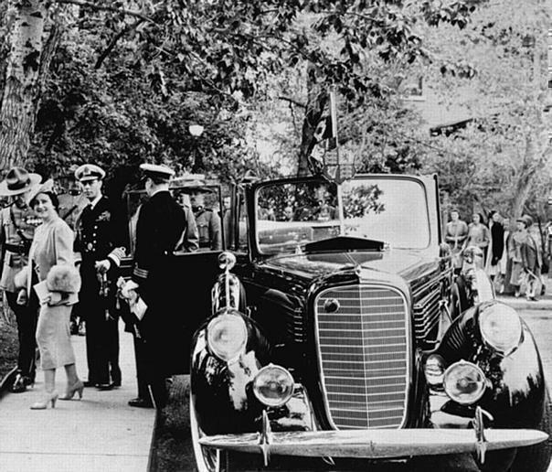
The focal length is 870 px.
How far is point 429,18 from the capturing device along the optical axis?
10.5 metres

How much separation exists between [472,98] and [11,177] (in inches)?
563

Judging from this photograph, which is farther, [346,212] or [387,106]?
[387,106]

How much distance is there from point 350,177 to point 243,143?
14.9 meters

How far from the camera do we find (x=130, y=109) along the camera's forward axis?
15.9m

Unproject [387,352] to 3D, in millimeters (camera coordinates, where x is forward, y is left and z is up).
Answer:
(5078, -647, -679)

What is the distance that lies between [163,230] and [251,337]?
1863 mm

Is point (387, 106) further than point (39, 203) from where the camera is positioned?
Yes

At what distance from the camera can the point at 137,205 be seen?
9.76 metres

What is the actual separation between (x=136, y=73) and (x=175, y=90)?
1.16 metres

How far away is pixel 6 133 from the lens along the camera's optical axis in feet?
31.6

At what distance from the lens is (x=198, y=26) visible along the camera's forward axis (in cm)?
976

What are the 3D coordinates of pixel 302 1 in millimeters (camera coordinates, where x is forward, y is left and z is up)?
(11219, -335, 3019)

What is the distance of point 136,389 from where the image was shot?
798 cm

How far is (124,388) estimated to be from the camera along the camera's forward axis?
7.99 m

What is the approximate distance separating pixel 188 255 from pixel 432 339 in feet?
7.33

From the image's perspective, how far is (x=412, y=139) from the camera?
22.8 meters

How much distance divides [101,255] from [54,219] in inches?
33.7

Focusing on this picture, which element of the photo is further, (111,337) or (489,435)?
(111,337)

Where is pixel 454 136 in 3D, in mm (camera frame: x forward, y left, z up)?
(22734, -4663, 2588)

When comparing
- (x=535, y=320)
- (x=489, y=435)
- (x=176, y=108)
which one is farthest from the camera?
(x=176, y=108)

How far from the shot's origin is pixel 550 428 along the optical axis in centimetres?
533

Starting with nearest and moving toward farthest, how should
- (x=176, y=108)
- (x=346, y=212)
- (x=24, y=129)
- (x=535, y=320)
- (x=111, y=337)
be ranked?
(x=346, y=212), (x=111, y=337), (x=24, y=129), (x=535, y=320), (x=176, y=108)
